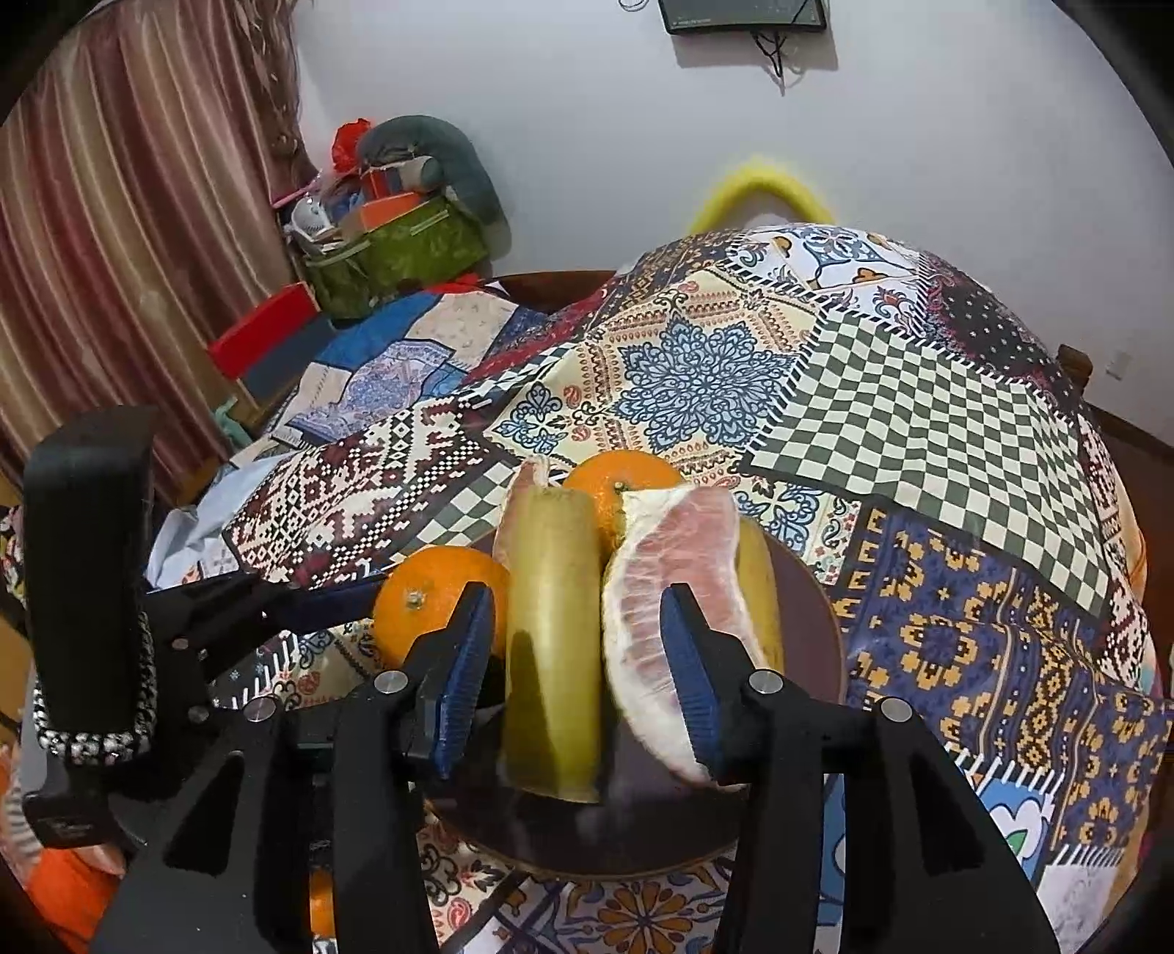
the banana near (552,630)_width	31 millimetres
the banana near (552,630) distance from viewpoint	143 millimetres
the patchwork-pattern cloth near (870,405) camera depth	251 millimetres
